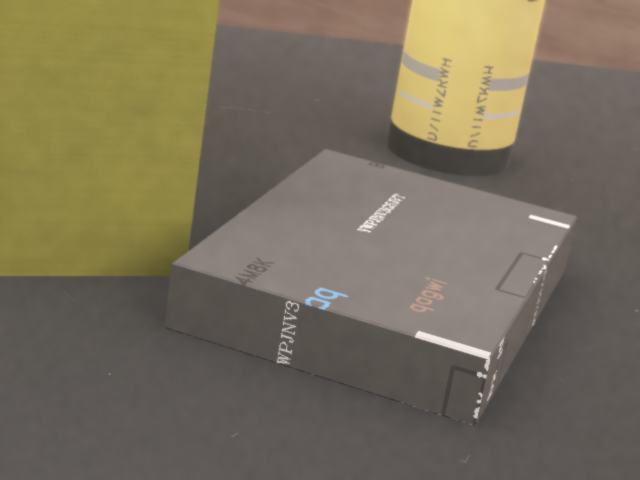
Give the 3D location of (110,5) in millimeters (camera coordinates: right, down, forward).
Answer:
(-76, -85, 504)

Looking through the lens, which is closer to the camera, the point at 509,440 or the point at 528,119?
the point at 509,440

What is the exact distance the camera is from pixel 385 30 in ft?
10.483

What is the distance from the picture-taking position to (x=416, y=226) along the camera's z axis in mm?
572

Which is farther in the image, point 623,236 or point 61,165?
point 623,236

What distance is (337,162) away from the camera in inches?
24.80

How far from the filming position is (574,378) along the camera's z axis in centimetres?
52.8

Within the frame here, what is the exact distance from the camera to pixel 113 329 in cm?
50.8

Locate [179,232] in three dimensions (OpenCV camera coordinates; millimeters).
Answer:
(-56, -3, 551)

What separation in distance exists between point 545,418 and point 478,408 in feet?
0.102

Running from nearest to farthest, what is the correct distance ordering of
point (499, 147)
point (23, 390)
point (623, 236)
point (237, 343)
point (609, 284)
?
1. point (23, 390)
2. point (237, 343)
3. point (609, 284)
4. point (623, 236)
5. point (499, 147)

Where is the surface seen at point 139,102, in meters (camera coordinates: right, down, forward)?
(-0.068, -0.052, 0.523)

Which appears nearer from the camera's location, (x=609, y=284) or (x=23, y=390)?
(x=23, y=390)

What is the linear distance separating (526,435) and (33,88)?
218 mm

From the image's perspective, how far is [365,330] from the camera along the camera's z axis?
1.591 ft

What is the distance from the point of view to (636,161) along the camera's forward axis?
791mm

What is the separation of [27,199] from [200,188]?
13.7cm

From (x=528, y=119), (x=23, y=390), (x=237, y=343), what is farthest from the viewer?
(x=528, y=119)

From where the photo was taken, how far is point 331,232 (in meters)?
0.552

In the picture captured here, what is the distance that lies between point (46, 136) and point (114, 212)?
4.2cm

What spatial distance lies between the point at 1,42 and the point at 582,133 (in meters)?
0.426

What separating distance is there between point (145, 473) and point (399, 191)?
0.223 meters

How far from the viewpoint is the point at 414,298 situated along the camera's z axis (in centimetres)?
50.6
